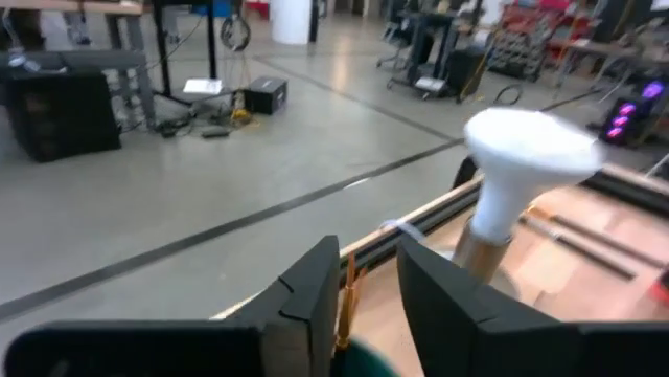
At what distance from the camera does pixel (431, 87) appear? It's about 406.1 centimetres away.
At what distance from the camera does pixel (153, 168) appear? It's about 207.6 centimetres away.
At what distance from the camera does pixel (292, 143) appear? It's about 259.2 centimetres away.
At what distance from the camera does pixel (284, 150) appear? It's about 248.9 centimetres away.
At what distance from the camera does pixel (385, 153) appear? It's about 263.1 centimetres away.
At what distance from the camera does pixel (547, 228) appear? It's about 44.8 centimetres away.
